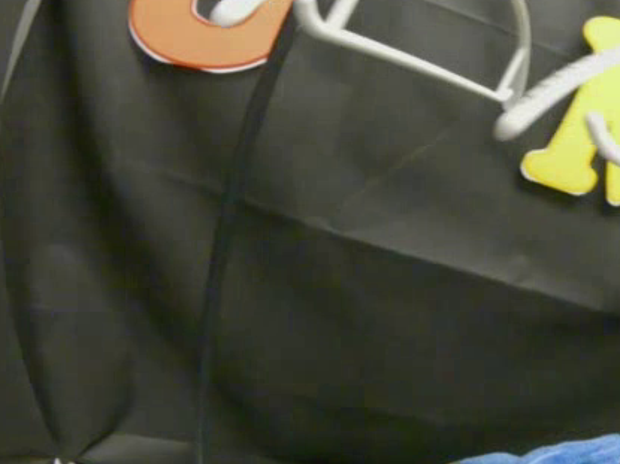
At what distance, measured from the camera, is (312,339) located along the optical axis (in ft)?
2.40

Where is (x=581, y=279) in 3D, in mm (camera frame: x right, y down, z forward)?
(382, 76, 592)

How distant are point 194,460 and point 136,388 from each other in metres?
0.28

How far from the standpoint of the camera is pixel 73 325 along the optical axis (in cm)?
80.1

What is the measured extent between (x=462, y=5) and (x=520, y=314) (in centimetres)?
49.5

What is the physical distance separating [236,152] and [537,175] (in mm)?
368

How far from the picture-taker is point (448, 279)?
0.63m

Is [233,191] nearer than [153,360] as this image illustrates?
Yes

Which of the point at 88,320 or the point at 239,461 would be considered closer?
the point at 88,320

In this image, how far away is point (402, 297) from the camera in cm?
66.2

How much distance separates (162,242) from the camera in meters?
0.70

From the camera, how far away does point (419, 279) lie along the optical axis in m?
0.64

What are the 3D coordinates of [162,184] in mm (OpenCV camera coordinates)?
(-213, -76, 649)

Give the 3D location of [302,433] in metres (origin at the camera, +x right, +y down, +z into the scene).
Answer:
(-0.040, 0.447, 0.881)

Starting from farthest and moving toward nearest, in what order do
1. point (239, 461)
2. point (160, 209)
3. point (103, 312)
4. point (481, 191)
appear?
point (239, 461) > point (103, 312) > point (160, 209) > point (481, 191)

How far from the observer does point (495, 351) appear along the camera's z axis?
2.225 feet

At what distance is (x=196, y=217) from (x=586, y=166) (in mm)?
531

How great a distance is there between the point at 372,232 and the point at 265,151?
7.25 inches

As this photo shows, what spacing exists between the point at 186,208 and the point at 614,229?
1.962 ft

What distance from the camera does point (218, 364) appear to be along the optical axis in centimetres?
80.3

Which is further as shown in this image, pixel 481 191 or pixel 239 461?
pixel 239 461

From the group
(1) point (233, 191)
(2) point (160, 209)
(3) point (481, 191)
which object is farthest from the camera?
(2) point (160, 209)

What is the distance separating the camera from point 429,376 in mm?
731
